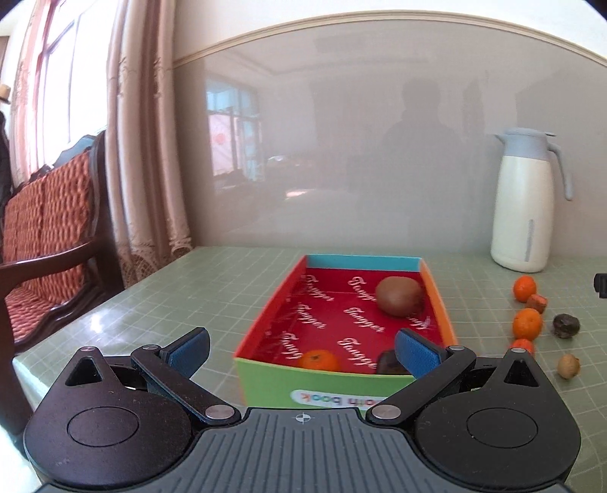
Operator: Next: the spot at pixel 247,142 or the spot at pixel 479,316, which is closer to the camera?
Robot: The spot at pixel 479,316
Operator: How much greater is the camera distance to the spot at pixel 80,154 than to the spot at pixel 271,65? [cm]
Robot: ~12.3 centimeters
Operator: Which is further into the scene, the spot at pixel 346,137 or the spot at pixel 159,381?
Robot: The spot at pixel 346,137
